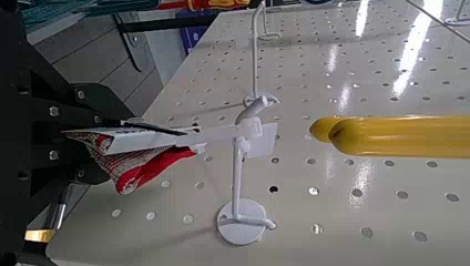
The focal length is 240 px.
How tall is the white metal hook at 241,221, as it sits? 98 mm
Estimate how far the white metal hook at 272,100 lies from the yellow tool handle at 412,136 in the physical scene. 195 mm
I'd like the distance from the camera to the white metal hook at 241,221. 158 mm
